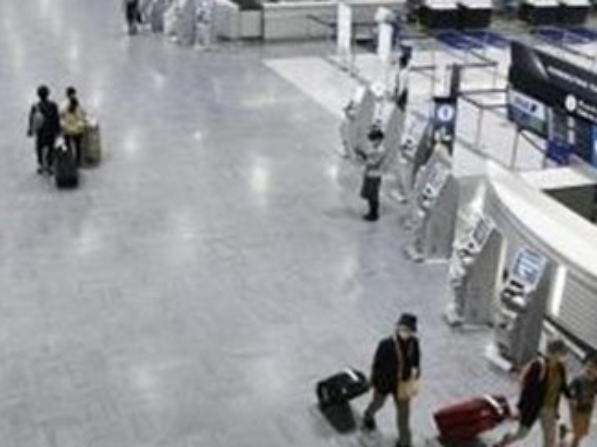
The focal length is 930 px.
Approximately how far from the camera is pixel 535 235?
28.5ft

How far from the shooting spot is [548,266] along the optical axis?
834 cm

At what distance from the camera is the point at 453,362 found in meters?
8.56

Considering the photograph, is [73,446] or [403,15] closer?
[73,446]

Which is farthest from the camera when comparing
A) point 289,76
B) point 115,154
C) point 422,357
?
point 289,76

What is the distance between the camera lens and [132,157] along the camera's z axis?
42.7ft

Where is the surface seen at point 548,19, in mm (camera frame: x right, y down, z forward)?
(5950, -4888, 22466)

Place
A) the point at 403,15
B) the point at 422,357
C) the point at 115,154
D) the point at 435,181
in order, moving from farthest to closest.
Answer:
1. the point at 403,15
2. the point at 115,154
3. the point at 435,181
4. the point at 422,357

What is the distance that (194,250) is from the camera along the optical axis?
10338 millimetres

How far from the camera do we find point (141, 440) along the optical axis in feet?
23.6

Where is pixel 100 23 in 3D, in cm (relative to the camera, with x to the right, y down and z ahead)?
(-458, -465, 2122)

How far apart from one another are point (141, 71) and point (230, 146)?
4685mm

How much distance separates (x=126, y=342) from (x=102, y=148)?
5.40 m

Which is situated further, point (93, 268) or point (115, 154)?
point (115, 154)

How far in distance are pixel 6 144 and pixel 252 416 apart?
7484 mm

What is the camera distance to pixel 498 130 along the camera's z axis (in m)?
14.7

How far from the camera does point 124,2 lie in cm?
2139

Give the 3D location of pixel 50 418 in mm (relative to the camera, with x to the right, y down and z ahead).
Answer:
(-1968, 1547, 7395)

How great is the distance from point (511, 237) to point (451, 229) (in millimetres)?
1369

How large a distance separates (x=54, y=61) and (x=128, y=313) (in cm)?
1018

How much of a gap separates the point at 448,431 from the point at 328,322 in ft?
6.48

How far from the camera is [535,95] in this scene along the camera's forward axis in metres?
9.95
